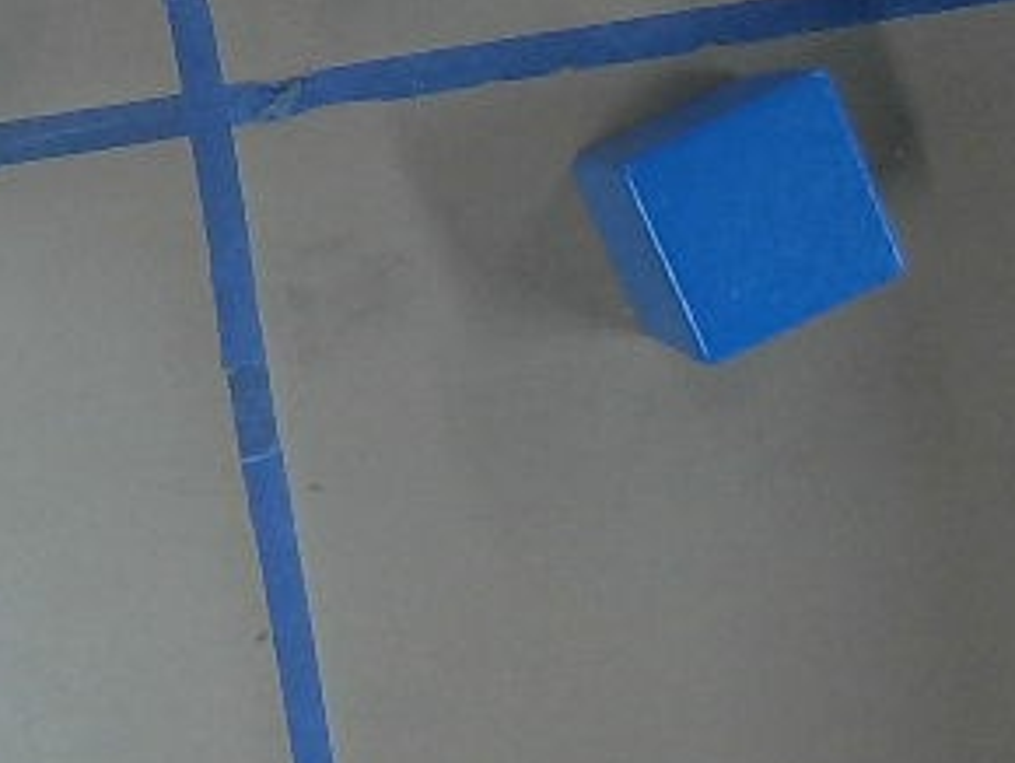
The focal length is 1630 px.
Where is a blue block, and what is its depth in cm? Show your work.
Position in the image: (740, 222)
Endpoints: (620, 269), (863, 162)
Apparent span = sqrt((863 - 620)^2 + (269 - 162)^2) = 266 px
True span ≈ 5.9 cm
Depth = focal length * true span / apparent span = 1630 * 5.9 / 266 = 36.2 cm
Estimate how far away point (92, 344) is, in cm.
39.2
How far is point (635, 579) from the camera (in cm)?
41.4
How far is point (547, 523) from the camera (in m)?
0.41
